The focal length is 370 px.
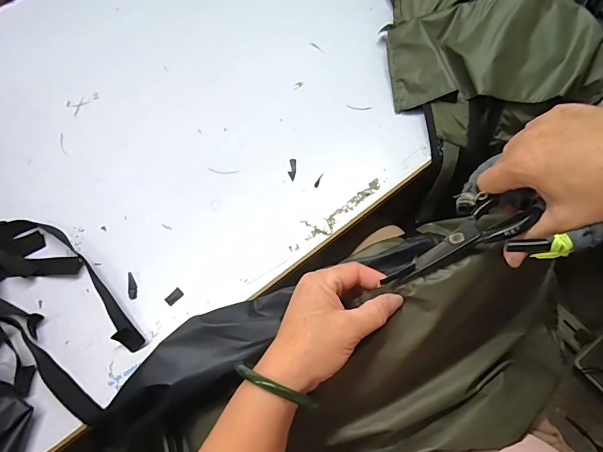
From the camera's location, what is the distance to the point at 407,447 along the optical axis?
361 mm

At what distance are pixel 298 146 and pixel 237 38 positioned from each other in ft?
0.68

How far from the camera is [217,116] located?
0.49 m

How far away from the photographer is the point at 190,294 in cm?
41.2

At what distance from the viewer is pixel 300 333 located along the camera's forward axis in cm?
28.0

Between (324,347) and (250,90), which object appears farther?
(250,90)

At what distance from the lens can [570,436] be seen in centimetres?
102.1

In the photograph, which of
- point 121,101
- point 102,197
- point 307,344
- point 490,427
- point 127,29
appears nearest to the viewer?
point 307,344

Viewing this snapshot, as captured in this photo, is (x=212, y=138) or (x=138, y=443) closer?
(x=138, y=443)

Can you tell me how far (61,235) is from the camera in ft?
1.41

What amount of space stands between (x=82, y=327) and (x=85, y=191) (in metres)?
0.17

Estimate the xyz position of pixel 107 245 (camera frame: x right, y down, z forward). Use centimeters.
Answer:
(-22.5, 2.2, 43.3)

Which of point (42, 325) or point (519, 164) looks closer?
point (519, 164)

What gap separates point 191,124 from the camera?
1.611 feet

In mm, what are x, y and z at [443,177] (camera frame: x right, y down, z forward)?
(186, -63, 488)

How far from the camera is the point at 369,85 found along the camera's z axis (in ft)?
1.67

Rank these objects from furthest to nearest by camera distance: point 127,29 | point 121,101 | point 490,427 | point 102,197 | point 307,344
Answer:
point 127,29 → point 121,101 → point 102,197 → point 490,427 → point 307,344

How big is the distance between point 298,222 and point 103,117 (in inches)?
11.86

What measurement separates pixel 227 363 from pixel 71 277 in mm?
221

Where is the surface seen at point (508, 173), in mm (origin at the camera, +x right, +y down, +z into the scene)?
(158, -40, 286)

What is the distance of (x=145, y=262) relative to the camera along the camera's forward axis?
0.43 metres

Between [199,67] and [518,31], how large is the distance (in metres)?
0.41

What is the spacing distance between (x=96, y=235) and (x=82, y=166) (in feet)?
0.33
